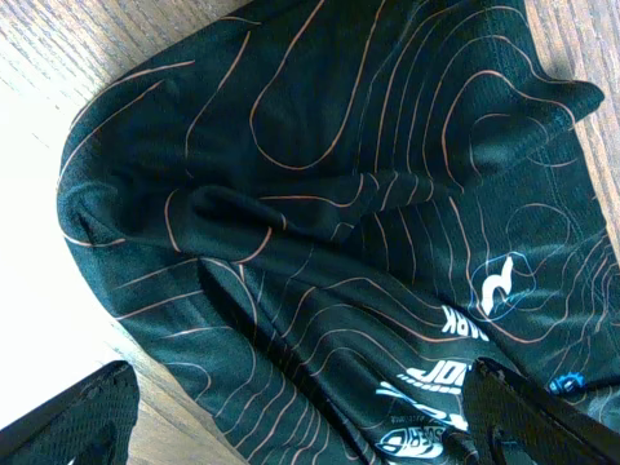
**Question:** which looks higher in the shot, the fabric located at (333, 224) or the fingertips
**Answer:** the fabric located at (333, 224)

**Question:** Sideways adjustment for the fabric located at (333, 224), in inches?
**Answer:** 0.6 in right

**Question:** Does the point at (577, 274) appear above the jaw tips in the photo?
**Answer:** yes

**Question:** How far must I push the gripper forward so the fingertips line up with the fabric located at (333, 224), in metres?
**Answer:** 0.088 m

